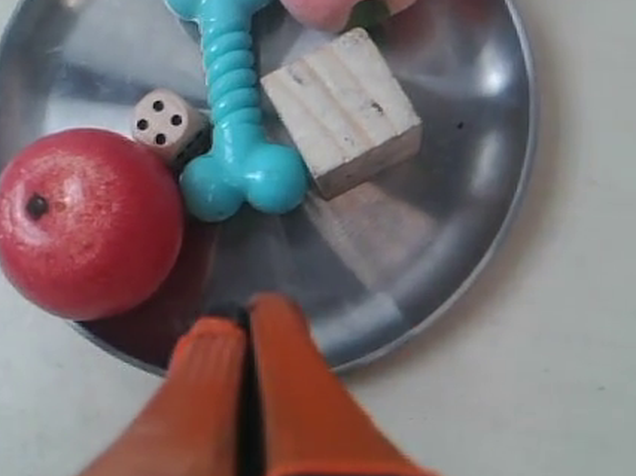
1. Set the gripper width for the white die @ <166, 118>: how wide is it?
1.0in
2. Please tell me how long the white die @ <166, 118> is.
1.4in
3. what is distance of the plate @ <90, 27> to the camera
15.2in
